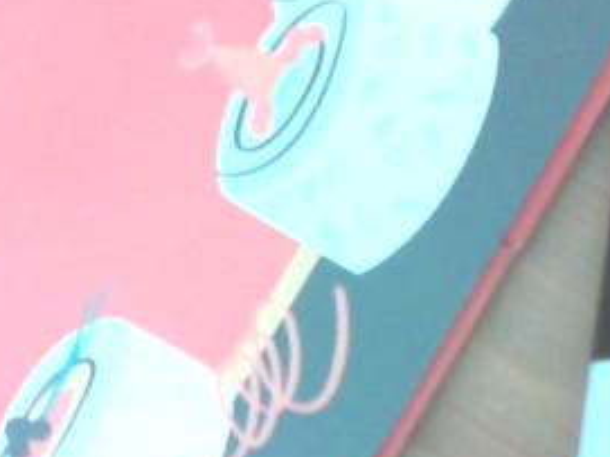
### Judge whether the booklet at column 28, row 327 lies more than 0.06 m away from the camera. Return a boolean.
True

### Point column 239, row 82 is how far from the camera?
About 0.148 m.

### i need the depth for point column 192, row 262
About 0.145 m.

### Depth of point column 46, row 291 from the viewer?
About 0.145 m.

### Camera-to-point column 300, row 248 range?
About 0.145 m.

